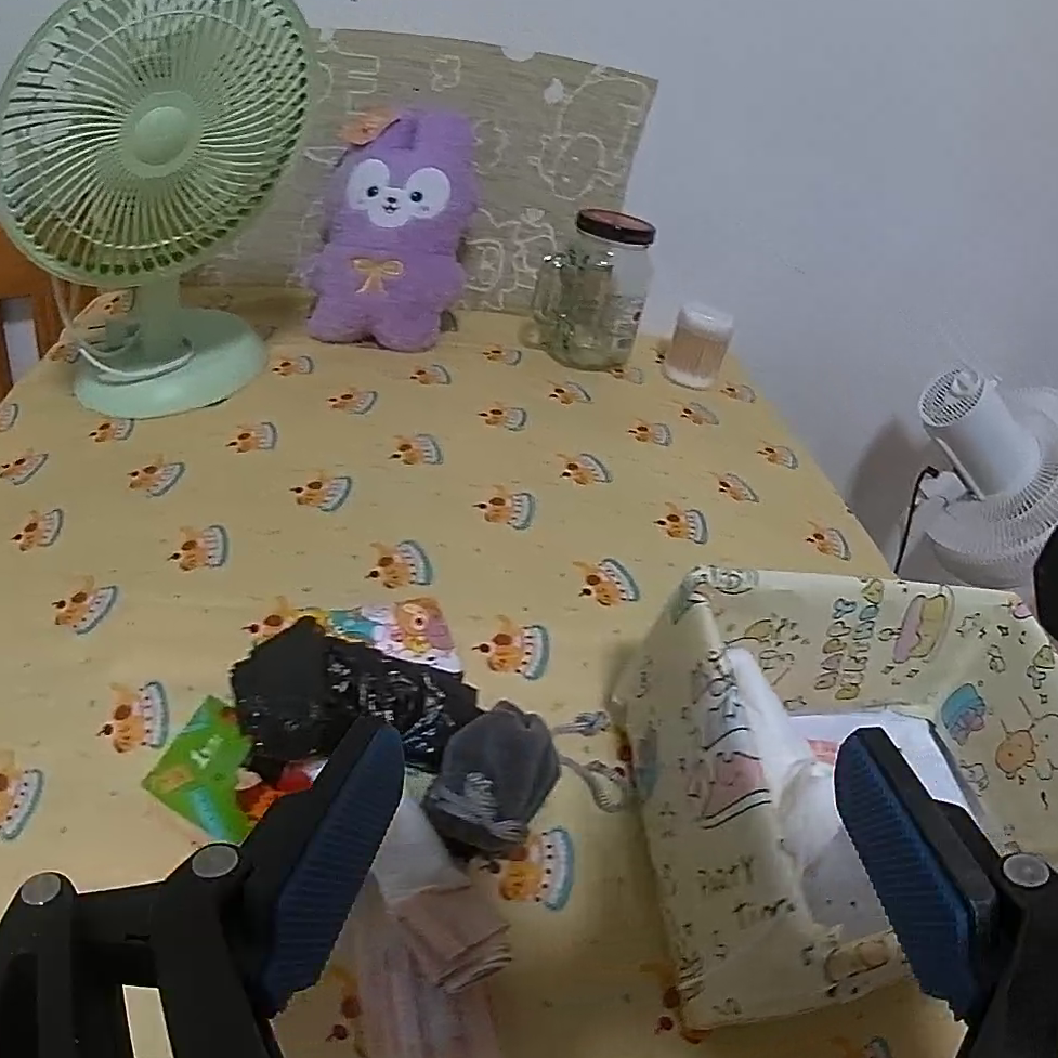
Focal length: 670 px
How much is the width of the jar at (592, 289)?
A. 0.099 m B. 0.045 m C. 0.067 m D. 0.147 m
A
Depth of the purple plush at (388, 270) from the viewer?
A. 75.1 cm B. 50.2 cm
B
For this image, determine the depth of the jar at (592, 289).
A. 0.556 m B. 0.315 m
A
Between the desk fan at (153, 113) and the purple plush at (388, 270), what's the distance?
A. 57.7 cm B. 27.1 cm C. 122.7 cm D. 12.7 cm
B
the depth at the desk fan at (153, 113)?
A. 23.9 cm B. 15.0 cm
A
